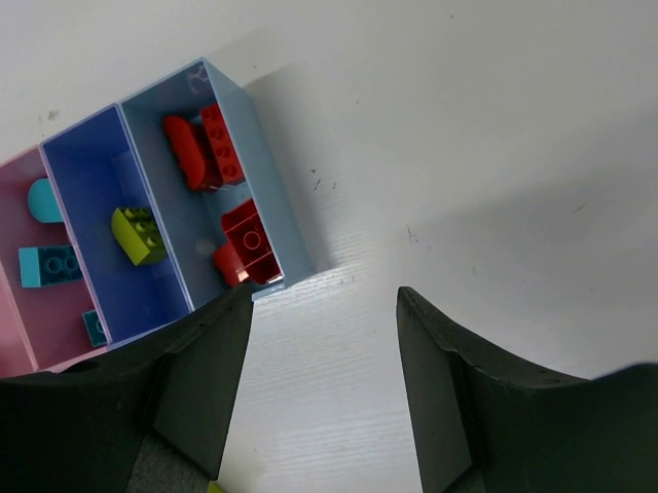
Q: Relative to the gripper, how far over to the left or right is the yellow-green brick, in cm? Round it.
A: left: 16
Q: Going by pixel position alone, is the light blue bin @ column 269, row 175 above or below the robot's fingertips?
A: above
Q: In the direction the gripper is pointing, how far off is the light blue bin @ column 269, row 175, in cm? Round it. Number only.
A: 16
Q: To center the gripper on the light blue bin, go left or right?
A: left
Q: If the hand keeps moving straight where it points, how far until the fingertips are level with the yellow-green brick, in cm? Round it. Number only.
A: 14
